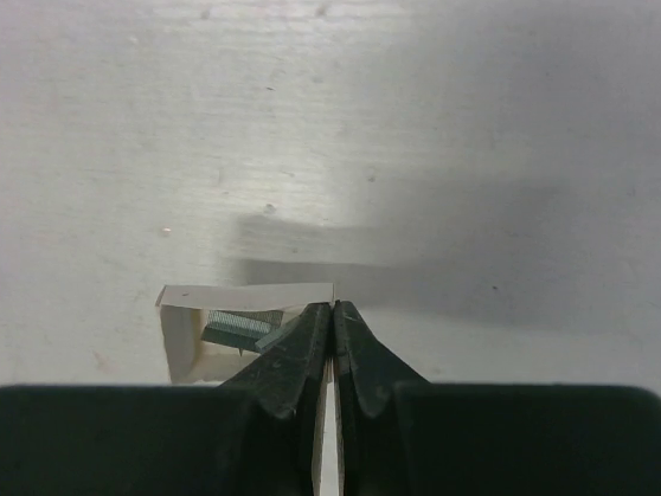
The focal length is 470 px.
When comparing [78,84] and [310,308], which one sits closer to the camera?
[310,308]

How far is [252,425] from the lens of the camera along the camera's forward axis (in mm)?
40

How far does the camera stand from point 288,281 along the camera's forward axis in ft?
0.575

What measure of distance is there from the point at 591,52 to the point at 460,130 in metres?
0.041

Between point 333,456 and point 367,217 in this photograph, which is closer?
point 367,217

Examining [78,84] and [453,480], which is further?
[78,84]

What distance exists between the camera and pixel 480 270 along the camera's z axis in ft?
0.525

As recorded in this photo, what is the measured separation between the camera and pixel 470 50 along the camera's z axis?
0.134m

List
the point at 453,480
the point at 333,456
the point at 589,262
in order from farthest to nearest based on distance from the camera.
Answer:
1. the point at 333,456
2. the point at 589,262
3. the point at 453,480

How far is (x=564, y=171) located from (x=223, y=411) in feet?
0.455

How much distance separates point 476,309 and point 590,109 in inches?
2.93

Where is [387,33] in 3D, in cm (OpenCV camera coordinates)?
(1.7, -6.3, 13.6)

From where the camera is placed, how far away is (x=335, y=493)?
21.6 centimetres

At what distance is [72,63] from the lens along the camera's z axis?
0.157 m

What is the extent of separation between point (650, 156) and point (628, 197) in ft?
0.043

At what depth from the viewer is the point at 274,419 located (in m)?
0.042

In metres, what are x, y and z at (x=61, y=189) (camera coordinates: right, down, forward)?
(-0.102, -0.022, 0.177)

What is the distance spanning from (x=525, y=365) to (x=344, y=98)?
116 millimetres

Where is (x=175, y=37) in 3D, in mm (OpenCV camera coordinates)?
(-49, -66, 147)

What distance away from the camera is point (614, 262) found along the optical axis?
15.1 centimetres

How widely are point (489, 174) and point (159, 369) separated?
0.518 ft

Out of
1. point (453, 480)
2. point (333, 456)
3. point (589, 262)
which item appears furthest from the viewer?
point (333, 456)

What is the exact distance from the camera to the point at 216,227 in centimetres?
17.2
